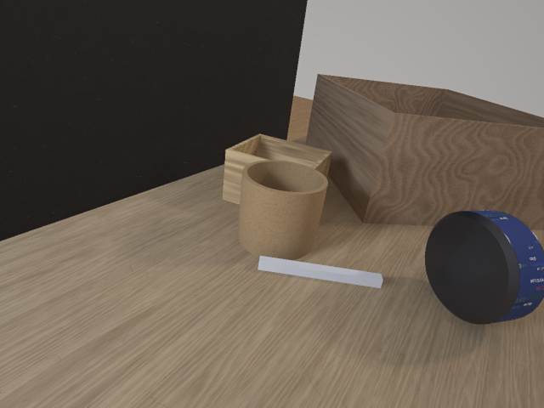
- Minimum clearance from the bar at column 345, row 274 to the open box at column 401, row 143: 0.106 m
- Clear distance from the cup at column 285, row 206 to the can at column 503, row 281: 0.094 m
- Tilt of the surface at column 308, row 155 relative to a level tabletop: 90°
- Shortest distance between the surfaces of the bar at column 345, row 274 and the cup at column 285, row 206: 0.008 m
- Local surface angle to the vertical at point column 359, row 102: 1°
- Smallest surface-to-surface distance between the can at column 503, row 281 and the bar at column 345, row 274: 0.039 m
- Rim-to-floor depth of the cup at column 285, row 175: 0.063 m
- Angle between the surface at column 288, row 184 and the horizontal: 89°
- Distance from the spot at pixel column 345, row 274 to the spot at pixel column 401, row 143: 0.157 m
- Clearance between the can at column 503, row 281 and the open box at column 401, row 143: 0.090 m
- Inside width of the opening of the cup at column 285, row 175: 0.070 m
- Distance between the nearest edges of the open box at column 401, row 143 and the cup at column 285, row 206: 0.075 m
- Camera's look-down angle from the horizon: 26°
